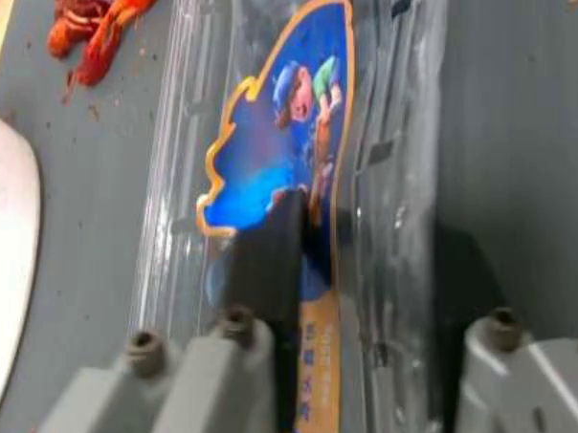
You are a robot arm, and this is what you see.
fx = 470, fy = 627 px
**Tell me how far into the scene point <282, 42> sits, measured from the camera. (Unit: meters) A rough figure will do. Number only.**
0.17

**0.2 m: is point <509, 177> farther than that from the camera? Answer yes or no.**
no

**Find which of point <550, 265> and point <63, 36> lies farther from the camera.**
point <63, 36>

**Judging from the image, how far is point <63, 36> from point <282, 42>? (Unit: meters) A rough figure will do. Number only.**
0.22

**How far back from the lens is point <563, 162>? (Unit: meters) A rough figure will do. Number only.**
0.11

